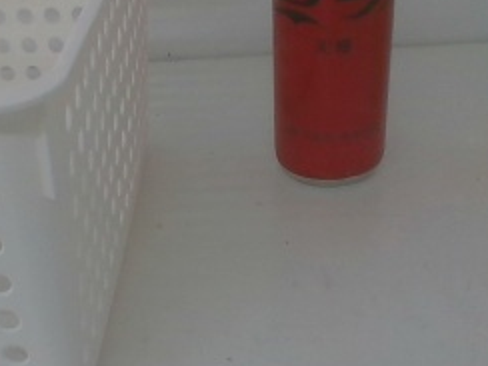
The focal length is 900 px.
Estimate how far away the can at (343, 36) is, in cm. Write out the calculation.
Real size ~ 5.3 cm
Edge pixels: (275, 36), (391, 36)
Size in pixels = 391 - 275 = 116 px
Depth = focal length * real size / size in pixels = 900 * 5.3 / 116 = 41.1 cm
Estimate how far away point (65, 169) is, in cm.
28.1
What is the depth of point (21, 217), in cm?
27.4
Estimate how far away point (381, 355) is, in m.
0.360
